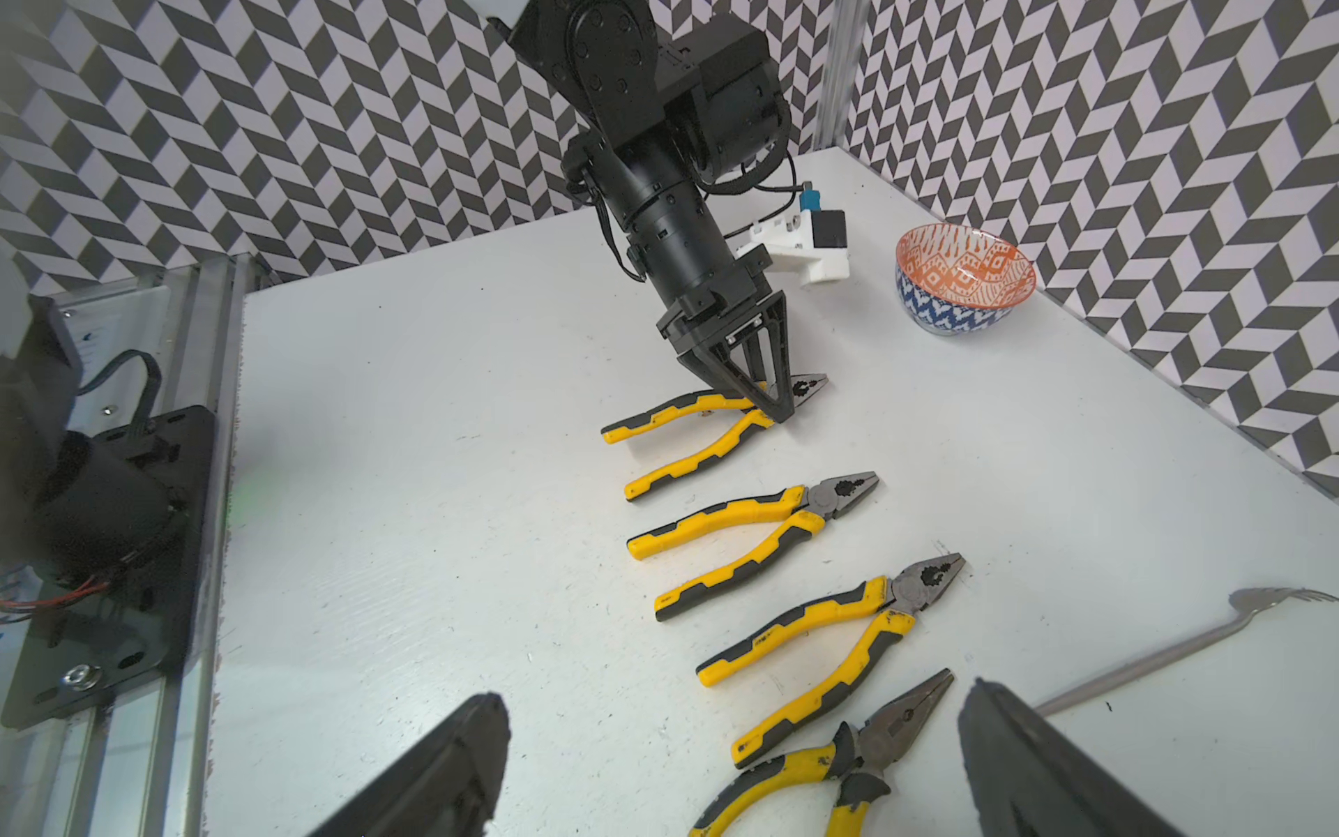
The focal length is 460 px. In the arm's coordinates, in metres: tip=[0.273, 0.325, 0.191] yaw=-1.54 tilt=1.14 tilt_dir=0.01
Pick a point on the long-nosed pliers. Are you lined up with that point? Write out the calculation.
Long-nosed pliers: pixel (856, 755)
Going straight down, the gripper lands at: (692, 786)
Offset right in the image ≈ 0.081 m
Offset up in the image ≈ 0.012 m
Image right, in the arm's axes = (cos(yaw), sin(yaw)) = (cos(-1.54), sin(-1.54)) = (0.031, -1.000)
Image up, in the arm's axes = (-sin(yaw), cos(yaw)) = (1.000, 0.031)
Move = offset right · image right + offset up · image up = 0.081 · (0.031, -1.000) + 0.012 · (1.000, 0.031) = (0.015, -0.081) m
Goal = tip + move = (0.273, 0.325) + (0.015, -0.081) = (0.288, 0.244) m
Length of the move = √(0.015² + (-0.081)²) = 0.082 m
Lined up (within 0.02 m)? 0.082 ≥ 0.02, so no
